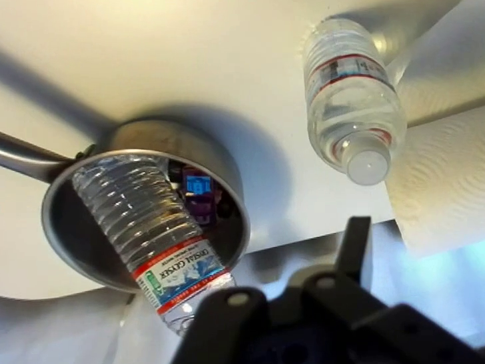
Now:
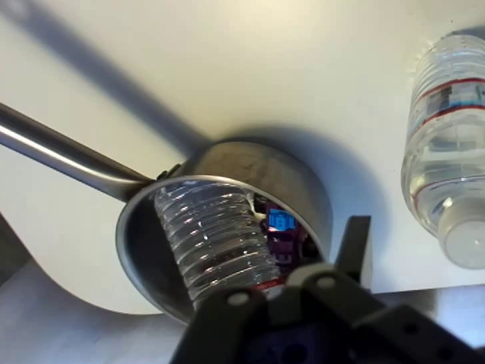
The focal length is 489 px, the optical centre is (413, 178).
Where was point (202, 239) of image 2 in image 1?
[127, 209]
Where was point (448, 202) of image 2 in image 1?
[345, 143]
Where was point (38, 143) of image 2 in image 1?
out of view
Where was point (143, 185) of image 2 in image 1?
[66, 164]
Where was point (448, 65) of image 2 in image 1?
[331, 44]
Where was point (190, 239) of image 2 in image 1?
[116, 210]
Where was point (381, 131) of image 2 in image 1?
[277, 102]
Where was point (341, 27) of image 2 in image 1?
[234, 15]
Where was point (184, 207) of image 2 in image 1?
[105, 182]
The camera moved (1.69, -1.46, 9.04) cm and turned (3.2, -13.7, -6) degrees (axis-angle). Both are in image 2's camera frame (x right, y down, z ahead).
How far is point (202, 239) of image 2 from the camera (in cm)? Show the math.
In image 1: (127, 209)
Lens distortion: small
Corrected for the turn = (127, 209) rotated by (-3.2, 13.7, 6) degrees = (263, 211)
Shift in x = 263 - 202 = 61 px
Pixels from centre = 263 - 413 = -150 px
Depth = (focal length * move right - pixels from centre * move ahead) / shift = (489 * 1.69 - (-150) * 9.04) / 61 = (826.41 - (-1356)) / 61 = 2182.41 / 61 = 35.8 cm
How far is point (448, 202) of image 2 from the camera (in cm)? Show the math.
In image 1: (345, 143)
Lens distortion: small
Corrected for the turn = (345, 143) rotated by (-3.2, 13.7, 6) degrees = (465, 170)
Shift in y = 170 - 202 = -32 px
Pixels from centre = 170 - 178 = -8 px
Depth = (focal length * move down - pixels from centre * move ahead) / shift = (489 * (-1.46) - (-8) * 9.04) / (-32) = (-713.94 - (-72.32)) / (-32) = -641.62 / (-32) = 20.1 cm
